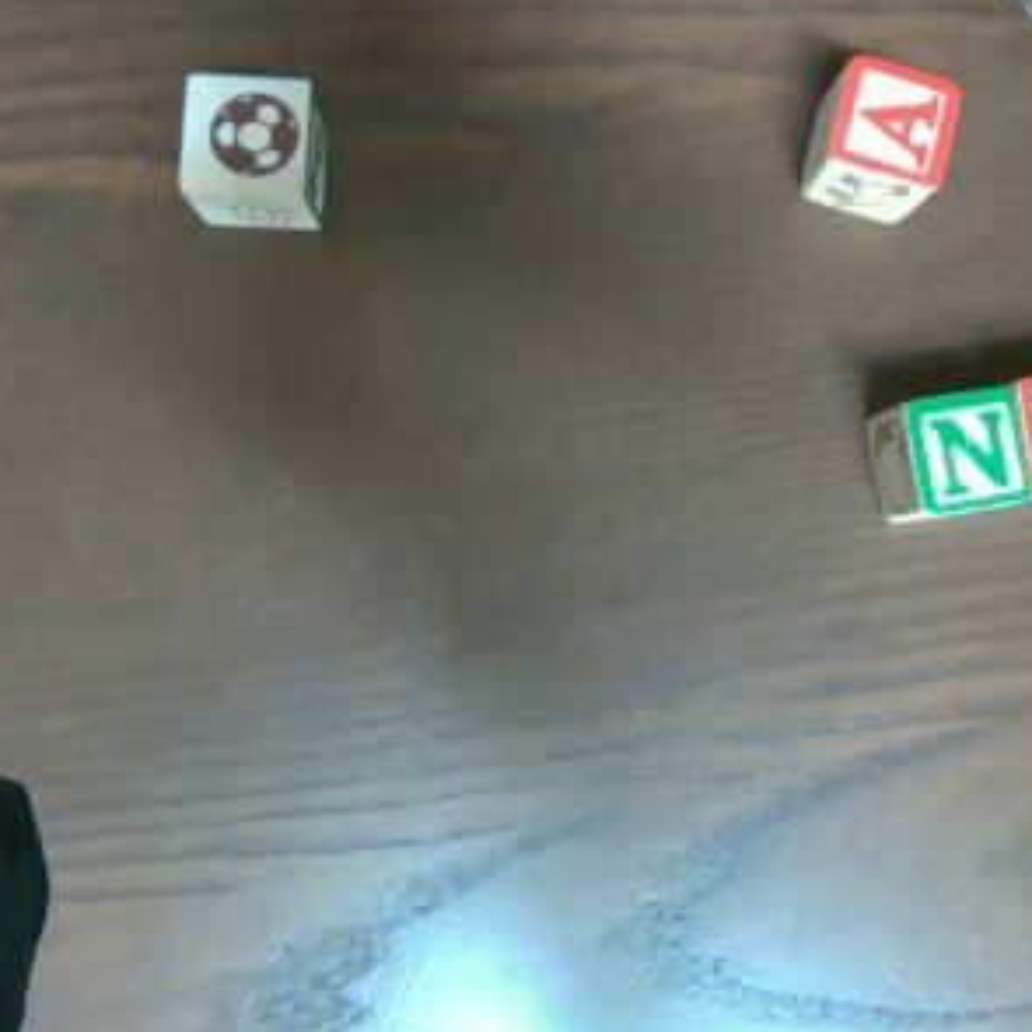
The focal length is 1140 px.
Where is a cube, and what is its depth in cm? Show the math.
Pixel: (250, 166)
Opposite edges: (250, 224), (258, 77)
Size in pixels = √((258 − 250)² + (224 − 77)²) = 147 px
True size ≈ 3.6 cm
Distance = focal length × true size / size in pixels = 1140 × 3.6 / 147 = 27.9 cm
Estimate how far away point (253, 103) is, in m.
0.275
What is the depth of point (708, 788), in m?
0.294
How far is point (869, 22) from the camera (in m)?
0.323
